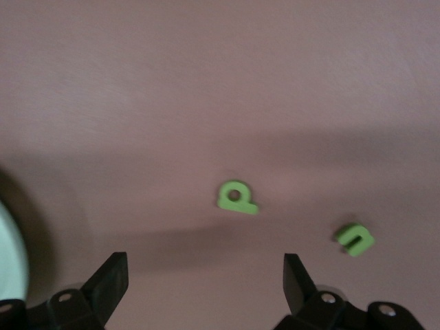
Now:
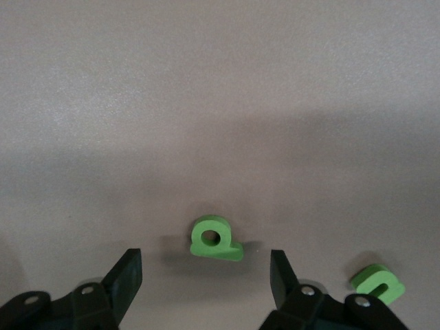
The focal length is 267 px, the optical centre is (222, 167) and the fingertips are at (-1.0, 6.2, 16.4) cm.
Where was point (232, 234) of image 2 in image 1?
[251, 195]
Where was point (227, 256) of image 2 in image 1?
[246, 210]
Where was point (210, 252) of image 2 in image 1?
[232, 206]
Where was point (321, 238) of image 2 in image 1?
[315, 200]
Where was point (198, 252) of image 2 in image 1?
[223, 206]
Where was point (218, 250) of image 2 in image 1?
[239, 205]
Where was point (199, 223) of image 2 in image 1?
[226, 184]
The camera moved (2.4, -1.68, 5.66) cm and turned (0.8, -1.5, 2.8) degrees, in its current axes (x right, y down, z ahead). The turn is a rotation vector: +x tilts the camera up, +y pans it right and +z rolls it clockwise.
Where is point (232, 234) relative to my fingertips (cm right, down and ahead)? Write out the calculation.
In image 1: (251, 195)
Lens distortion: small
Without the rotation = (251, 195) rotated by (-0.8, 1.5, -2.8) degrees = (260, 197)
Disparity in y = 197 - 234 = -37 px
Pixels from centre = 197 - 167 = 30 px
Depth = (focal length * move down - pixels from centre * move ahead) / disparity = (267 * (-1.68) - 30 * 5.66) / (-37) = (-448.56 - 169.8) / (-37) = -618.36 / (-37) = 16.7 cm
Right of the camera = (x - centre x) * depth / focal length = (232 - 222) * 16.7 / 267 = 0.6 cm
Down from the camera = (y - centre y) * depth / focal length = (234 - 167) * 16.7 / 267 = 4.2 cm
From the fingertips = (right, down, depth) - fingertips = (0.6, 4.2, 16.7) - (-1.0, 6.2, 16.4) = (1.6, -2.0, 0.3) cm
Between the fingers? no
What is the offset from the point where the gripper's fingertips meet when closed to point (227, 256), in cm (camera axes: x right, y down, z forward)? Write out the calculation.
In image 1: (246, 210)
Lens distortion: small
Without the rotation = (246, 210) rotated by (-0.8, 1.5, -2.8) degrees = (255, 213)
Disparity in y = 213 - 256 = -43 px
Pixels from centre = 213 - 167 = 46 px
Depth = (focal length * move down - pixels from centre * move ahead) / disparity = (267 * (-1.68) - 46 * 5.66) / (-43) = (-448.56 - 260.36) / (-43) = -708.92 / (-43) = 16.5 cm
Right of the camera = (x - centre x) * depth / focal length = (227 - 222) * 16.5 / 267 = 0.3 cm
Down from the camera = (y - centre y) * depth / focal length = (256 - 167) * 16.5 / 267 = 5.5 cm
From the fingertips = (right, down, depth) - fingertips = (0.3, 5.5, 16.5) - (-1.0, 6.2, 16.4) = (1.3, -0.7, 0.1) cm
Between the fingers? yes
